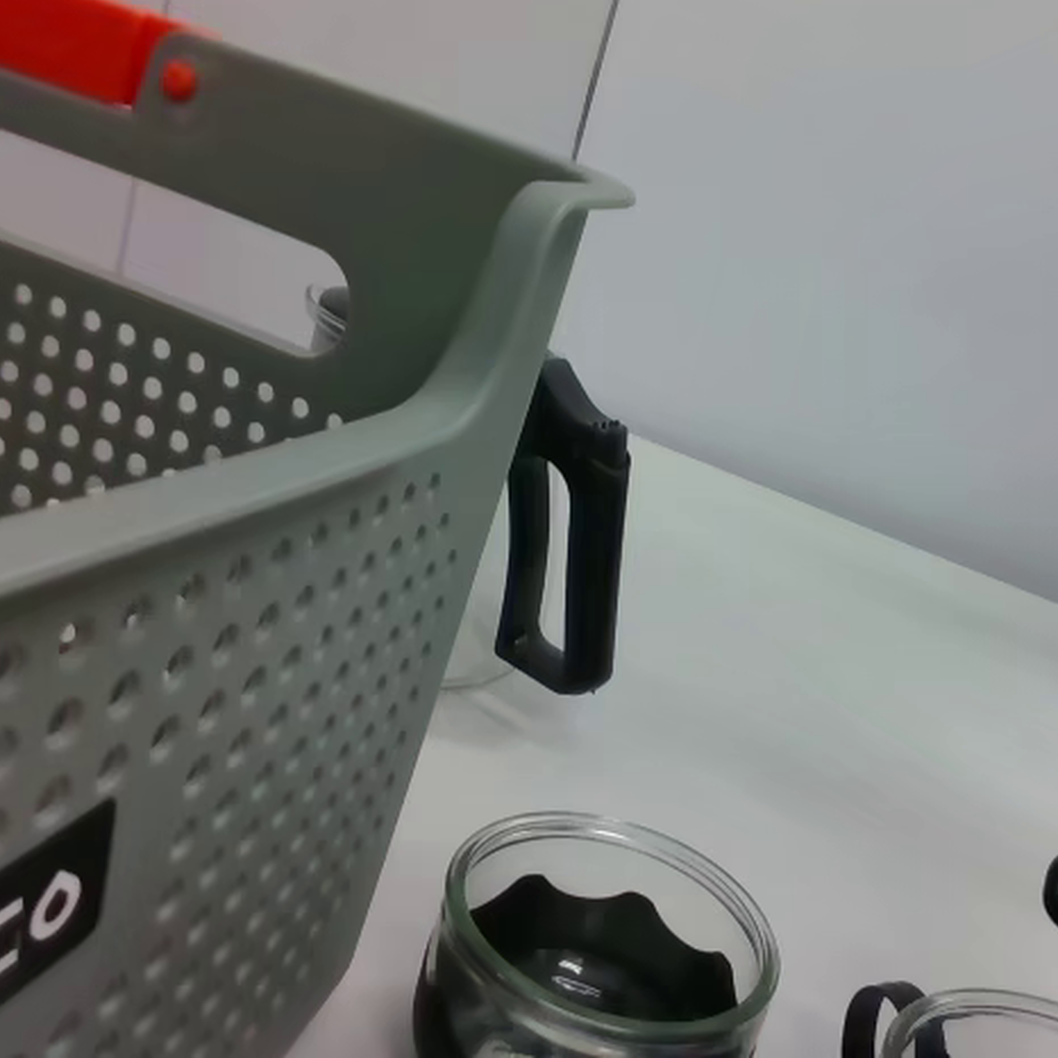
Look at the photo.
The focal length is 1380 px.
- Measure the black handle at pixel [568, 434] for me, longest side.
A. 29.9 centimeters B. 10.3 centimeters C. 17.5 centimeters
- B. 10.3 centimeters
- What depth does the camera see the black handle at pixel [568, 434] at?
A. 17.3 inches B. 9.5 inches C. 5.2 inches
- A. 17.3 inches
